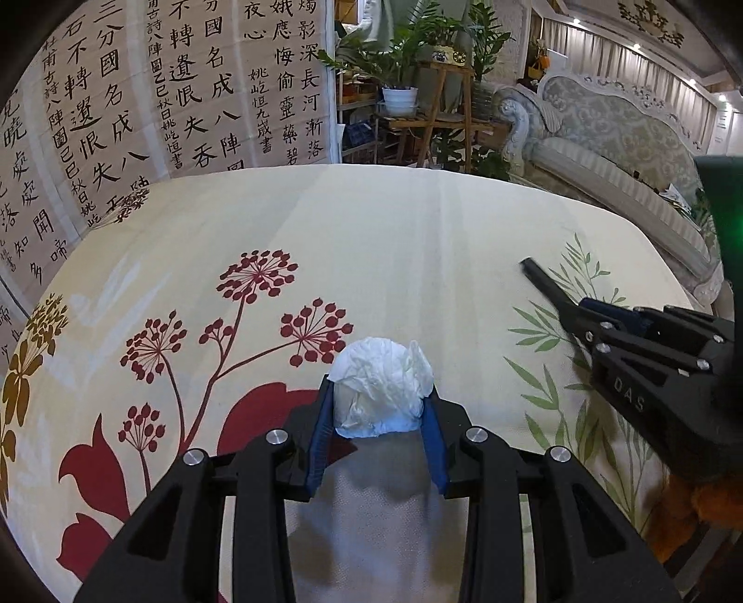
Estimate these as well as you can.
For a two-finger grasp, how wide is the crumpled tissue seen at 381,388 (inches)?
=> Best guess: 1.5 in.
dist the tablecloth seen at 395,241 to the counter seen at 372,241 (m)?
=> Approximately 0.017 m.
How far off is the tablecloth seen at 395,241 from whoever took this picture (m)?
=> About 0.203 m from the camera.
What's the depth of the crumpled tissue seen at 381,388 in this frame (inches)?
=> It's 3.8 in away.
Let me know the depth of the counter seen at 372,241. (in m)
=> It's roughly 0.203 m from the lens.
